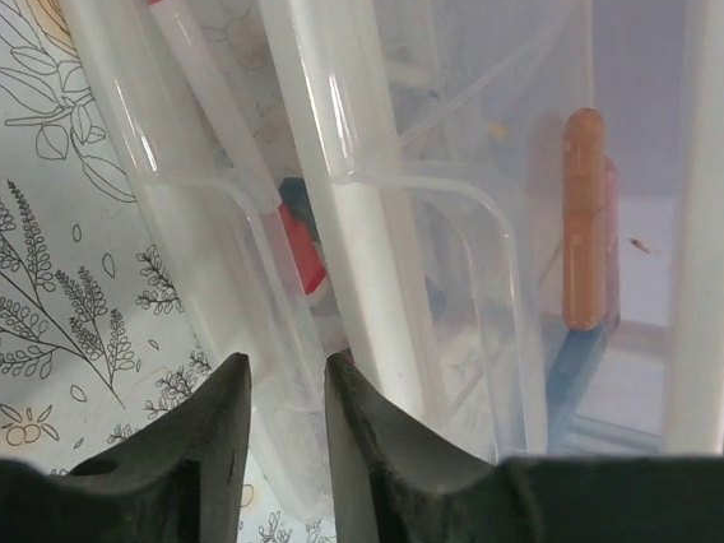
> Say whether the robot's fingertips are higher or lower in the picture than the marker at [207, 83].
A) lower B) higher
A) lower
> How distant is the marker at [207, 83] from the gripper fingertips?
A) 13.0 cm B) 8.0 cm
B) 8.0 cm
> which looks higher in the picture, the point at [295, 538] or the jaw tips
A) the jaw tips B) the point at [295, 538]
A) the jaw tips
